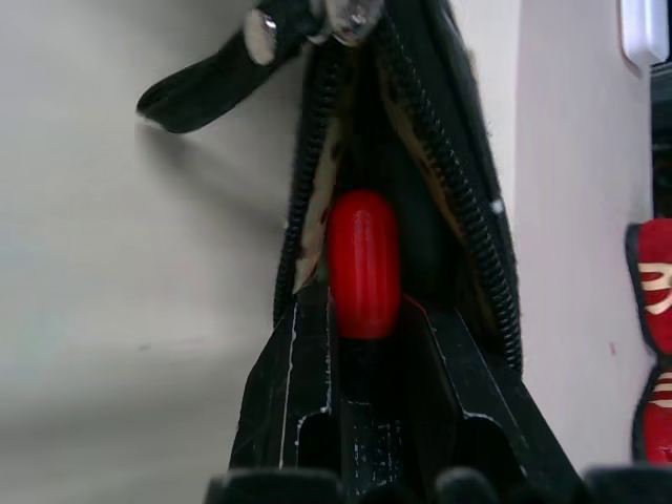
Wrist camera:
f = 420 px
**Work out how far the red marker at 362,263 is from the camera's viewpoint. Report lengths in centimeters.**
The red marker at 362,263 is at a depth of 8.6 centimeters.

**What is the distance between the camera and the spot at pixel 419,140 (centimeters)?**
The spot at pixel 419,140 lies at roughly 7.7 centimeters from the camera.

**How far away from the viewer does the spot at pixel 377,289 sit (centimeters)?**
The distance between the camera and the spot at pixel 377,289 comes out to 8.6 centimeters.

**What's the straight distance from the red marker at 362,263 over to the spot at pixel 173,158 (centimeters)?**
A straight line from the red marker at 362,263 to the spot at pixel 173,158 would be 7.4 centimeters long.

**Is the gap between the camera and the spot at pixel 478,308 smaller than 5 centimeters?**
nope

